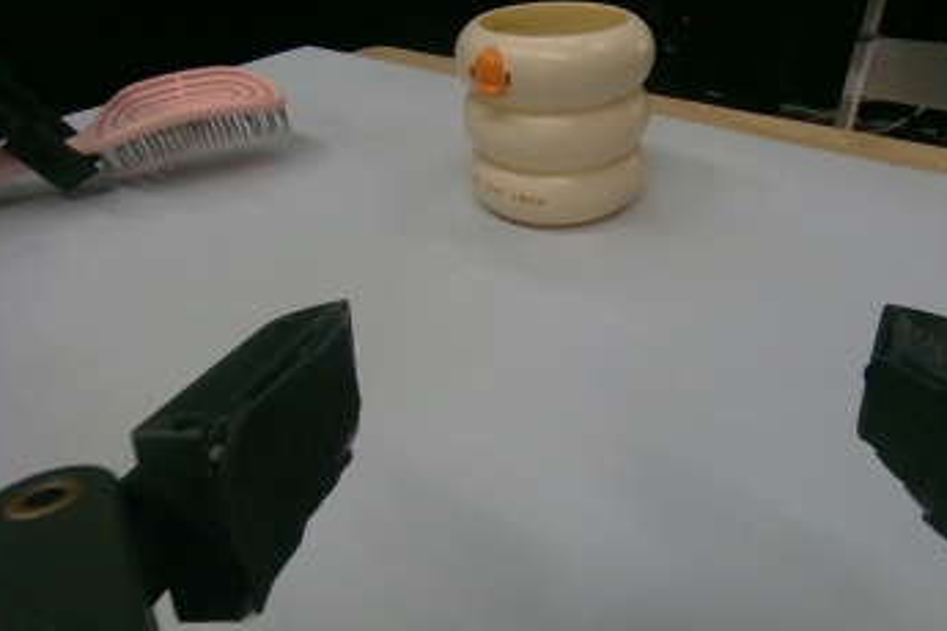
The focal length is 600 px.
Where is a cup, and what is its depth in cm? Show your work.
Location: (558, 108)
Edge pixels: (465, 113), (649, 113)
Apparent span = 649 - 465 = 184 px
Actual span ≈ 9.6 cm
Depth = focal length * actual span / apparent span = 600 * 9.6 / 184 = 31.3 cm
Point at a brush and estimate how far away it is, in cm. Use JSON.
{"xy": [185, 108], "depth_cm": 37.7}
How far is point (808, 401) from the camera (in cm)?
22.2
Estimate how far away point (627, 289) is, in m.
0.282
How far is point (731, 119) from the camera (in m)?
0.502
